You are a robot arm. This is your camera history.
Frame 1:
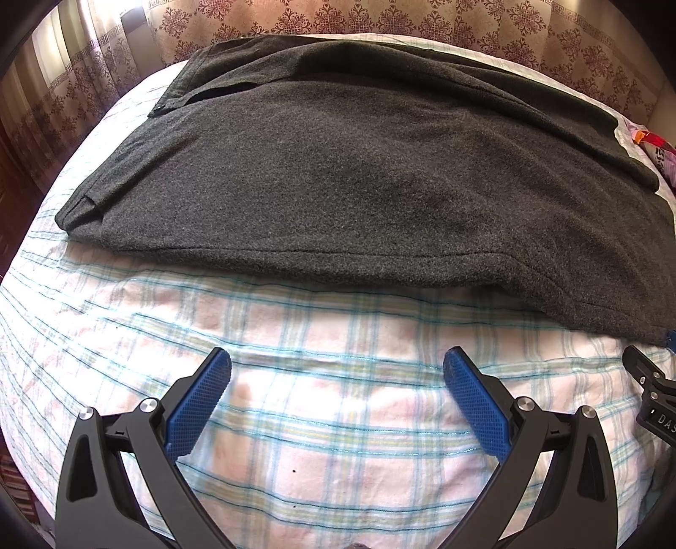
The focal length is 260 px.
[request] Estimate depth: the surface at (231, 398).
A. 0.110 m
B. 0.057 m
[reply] A. 0.110 m
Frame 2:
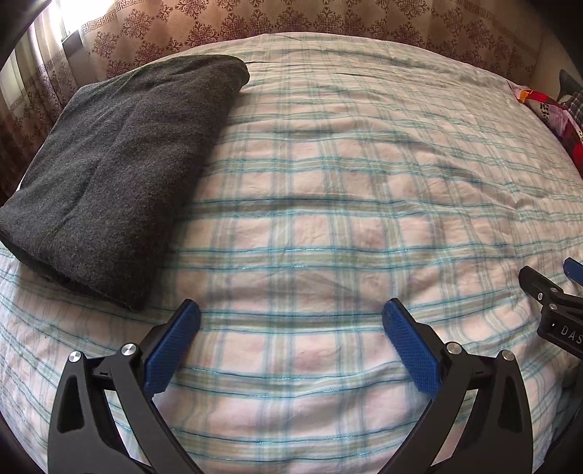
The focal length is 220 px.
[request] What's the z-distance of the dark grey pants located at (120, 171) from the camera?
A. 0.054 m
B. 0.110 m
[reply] B. 0.110 m
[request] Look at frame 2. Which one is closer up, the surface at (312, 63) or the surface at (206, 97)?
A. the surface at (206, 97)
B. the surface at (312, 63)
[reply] A. the surface at (206, 97)
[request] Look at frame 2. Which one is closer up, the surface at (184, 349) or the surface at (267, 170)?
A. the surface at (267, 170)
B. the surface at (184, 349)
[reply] B. the surface at (184, 349)
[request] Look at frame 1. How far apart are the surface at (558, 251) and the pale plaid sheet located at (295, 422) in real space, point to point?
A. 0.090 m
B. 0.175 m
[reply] B. 0.175 m
